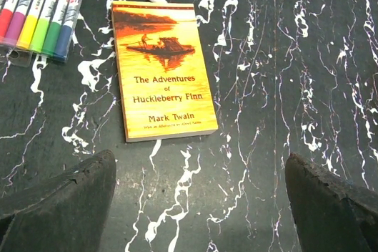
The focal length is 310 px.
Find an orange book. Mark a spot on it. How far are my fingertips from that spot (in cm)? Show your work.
Where the fingertips would meet: at (199, 158), depth ≈ 14.9 cm
Orange book: at (163, 68), depth ≈ 37.4 cm
Forward = object depth − fingertip depth = 37.4 − 14.9 = 22.5 cm
Right of the fingertips ≈ -4.7 cm
Down from the fingertips ≈ -8.1 cm
Distance = √(forward² + right² + down²) = √(22.5² + (-4.7)² + (-8.1)²) = 24.4 cm
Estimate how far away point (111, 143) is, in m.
0.345
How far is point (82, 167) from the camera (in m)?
0.119
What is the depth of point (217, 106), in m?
0.408
